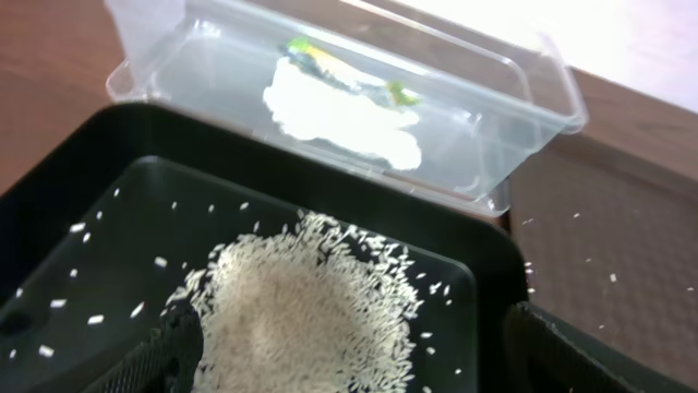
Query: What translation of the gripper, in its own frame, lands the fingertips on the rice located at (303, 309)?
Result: left 2.7 cm, down 7.6 cm, forward 8.5 cm
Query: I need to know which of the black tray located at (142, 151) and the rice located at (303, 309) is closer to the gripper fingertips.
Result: rice
